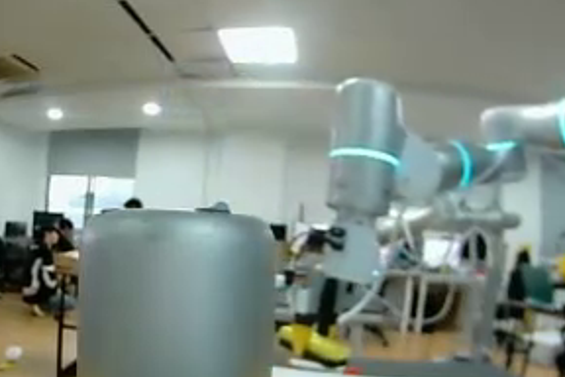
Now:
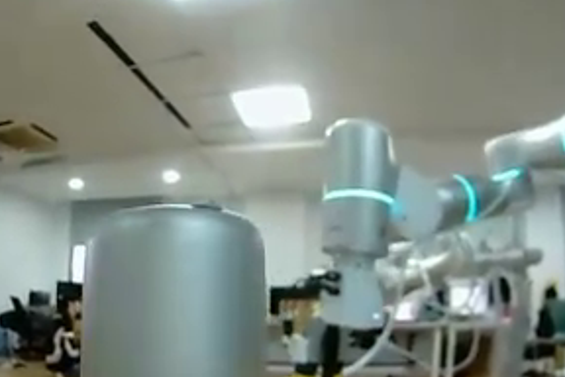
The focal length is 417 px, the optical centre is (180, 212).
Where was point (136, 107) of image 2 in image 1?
[121, 39]
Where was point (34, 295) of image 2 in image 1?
[10, 226]
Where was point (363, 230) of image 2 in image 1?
[368, 189]
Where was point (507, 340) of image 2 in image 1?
[479, 298]
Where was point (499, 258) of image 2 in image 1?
[478, 218]
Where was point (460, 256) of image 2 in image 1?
[441, 212]
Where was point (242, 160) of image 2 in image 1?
[224, 95]
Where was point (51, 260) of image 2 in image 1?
[28, 189]
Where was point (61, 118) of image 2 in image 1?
[43, 49]
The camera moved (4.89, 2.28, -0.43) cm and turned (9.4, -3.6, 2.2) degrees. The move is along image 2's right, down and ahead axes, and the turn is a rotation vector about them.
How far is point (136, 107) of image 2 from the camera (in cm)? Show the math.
Same point in image 1: (121, 39)
Lens distortion: too large to triangulate
Depth by eye ≈ 360.3 cm
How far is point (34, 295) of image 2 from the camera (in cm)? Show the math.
Same point in image 1: (10, 226)
Lens distortion: too large to triangulate
Depth by eye ≈ 559.2 cm
